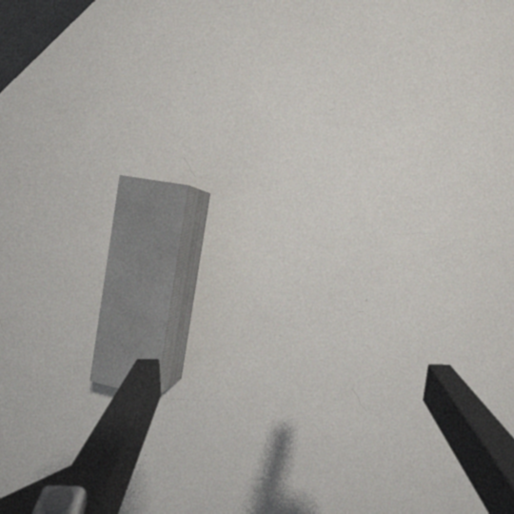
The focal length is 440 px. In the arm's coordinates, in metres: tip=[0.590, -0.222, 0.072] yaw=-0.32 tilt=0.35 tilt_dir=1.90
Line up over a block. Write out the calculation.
Block: at (149, 279)
Going straight down, the gripper lands at: (327, 309)
Gap right in the picture ≈ -0.093 m
Gap up in the picture ≈ 0.017 m
Picture right, in the arm's axes = (cos(yaw), sin(yaw)) = (cos(-0.32), sin(-0.32)) = (0.949, -0.315)
Picture up, in the arm's axes = (-sin(yaw), cos(yaw)) = (0.315, 0.949)
Move = gap right × picture right + gap up × picture up = -0.093 × (0.949, -0.315) + 0.017 × (0.315, 0.949) = (-0.083, 0.045) m
Target = tip + move = (0.590, -0.222) + (-0.083, 0.045) = (0.507, -0.177) m
Length of the move = √((-0.083)² + 0.045²) = 0.094 m
Lined up already (within 0.02 m)? 0.094 ≥ 0.02, so no
